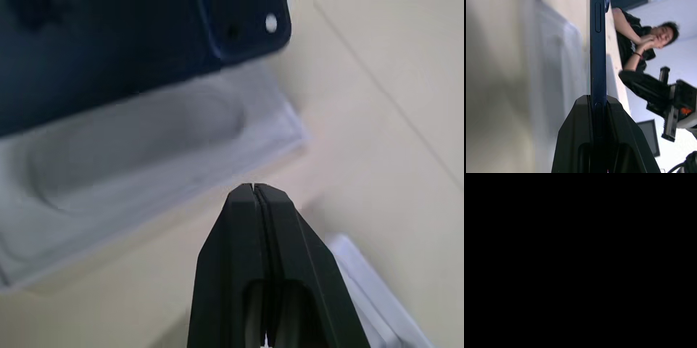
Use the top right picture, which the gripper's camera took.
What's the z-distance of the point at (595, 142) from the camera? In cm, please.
~7.1 cm
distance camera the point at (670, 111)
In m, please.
~0.193 m
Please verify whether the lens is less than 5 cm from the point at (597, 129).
no
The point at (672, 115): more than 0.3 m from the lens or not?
no
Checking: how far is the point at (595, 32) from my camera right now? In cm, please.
~8.1 cm
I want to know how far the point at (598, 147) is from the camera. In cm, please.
~7.0 cm
